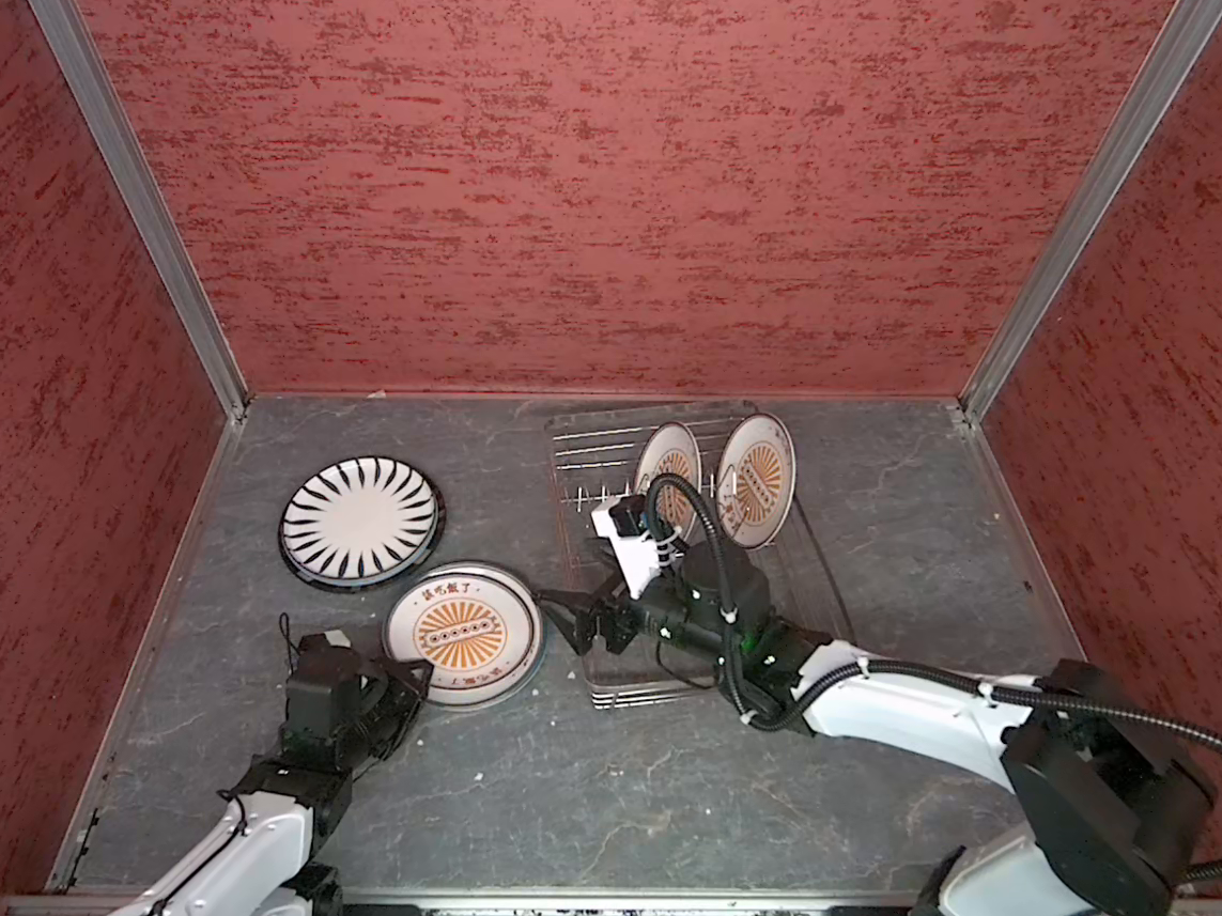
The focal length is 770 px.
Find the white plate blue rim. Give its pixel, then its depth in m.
(757, 475), 1.031 m
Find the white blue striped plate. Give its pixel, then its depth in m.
(355, 522), 1.060 m
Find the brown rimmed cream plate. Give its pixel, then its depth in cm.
(352, 537), 103.9 cm
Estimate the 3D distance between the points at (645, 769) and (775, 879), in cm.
17.0
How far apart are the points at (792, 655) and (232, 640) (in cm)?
69.2
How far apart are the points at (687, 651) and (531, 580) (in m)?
0.350
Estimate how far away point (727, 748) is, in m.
0.889
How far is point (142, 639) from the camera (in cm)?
101.9
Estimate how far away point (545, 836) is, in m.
0.824
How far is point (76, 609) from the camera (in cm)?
88.0
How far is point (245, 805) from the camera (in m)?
0.601
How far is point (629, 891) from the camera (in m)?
0.793
